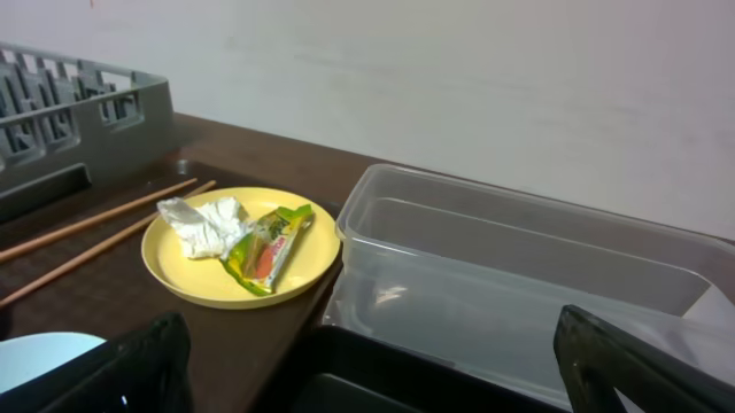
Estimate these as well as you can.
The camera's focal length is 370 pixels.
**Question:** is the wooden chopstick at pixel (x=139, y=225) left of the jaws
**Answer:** Yes.

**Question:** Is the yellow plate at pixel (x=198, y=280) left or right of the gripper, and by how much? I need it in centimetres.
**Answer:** Estimate: 14.9 centimeters left.

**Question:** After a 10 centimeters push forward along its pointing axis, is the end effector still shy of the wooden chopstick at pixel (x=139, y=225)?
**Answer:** Yes.

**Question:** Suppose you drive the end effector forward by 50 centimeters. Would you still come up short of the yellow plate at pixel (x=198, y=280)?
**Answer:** No.

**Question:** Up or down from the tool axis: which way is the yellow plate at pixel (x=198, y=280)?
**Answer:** For pointing at the yellow plate at pixel (x=198, y=280), the required vertical shift in gripper coordinates is down.

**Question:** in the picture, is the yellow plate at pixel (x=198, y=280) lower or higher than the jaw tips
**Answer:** The yellow plate at pixel (x=198, y=280) is higher in the picture.

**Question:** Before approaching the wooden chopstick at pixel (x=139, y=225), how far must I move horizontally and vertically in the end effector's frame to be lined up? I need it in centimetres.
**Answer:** Move the gripper 23.6 centimeters left and 10.9 centimeters down.

